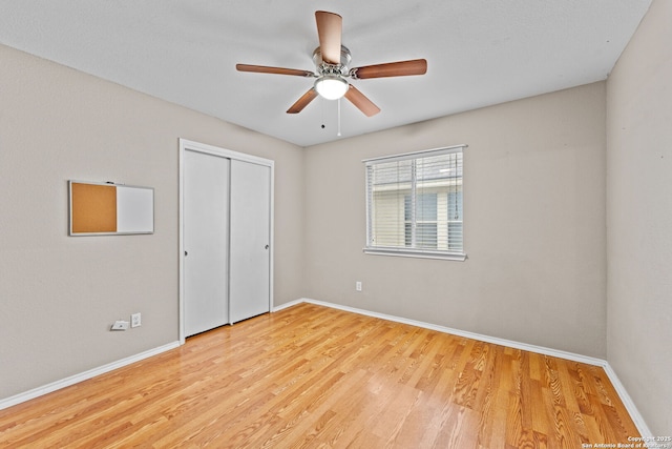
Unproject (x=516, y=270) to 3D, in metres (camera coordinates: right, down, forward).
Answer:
(1.81, 0.46, 2.78)

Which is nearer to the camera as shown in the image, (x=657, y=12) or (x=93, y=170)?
(x=657, y=12)

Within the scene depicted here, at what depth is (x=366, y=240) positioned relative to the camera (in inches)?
151

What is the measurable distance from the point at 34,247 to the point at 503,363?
154 inches

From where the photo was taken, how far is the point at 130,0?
1542 mm

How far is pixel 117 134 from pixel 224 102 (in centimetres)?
99

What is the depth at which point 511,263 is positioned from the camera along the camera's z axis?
2801mm

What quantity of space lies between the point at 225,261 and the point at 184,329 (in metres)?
0.86

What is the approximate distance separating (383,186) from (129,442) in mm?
3349

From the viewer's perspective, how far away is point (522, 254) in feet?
9.00

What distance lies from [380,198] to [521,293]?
6.32 ft

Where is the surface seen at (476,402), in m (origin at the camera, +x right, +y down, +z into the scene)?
(0.99, 1.25, 1.95)

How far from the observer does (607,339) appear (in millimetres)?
2365

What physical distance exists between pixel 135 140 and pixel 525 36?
3.24m

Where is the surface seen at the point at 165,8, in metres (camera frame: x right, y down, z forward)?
(-1.00, -1.26, 1.61)

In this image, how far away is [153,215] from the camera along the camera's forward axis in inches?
106

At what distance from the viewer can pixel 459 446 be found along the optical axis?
157 centimetres

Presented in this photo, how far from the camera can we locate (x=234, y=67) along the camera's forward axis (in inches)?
87.7

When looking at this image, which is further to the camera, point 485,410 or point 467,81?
point 467,81

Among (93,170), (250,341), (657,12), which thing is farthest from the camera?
(250,341)

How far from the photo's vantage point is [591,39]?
6.13ft

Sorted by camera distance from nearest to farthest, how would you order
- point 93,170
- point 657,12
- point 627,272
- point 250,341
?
point 657,12 → point 627,272 → point 93,170 → point 250,341

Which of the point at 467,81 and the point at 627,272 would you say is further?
the point at 467,81
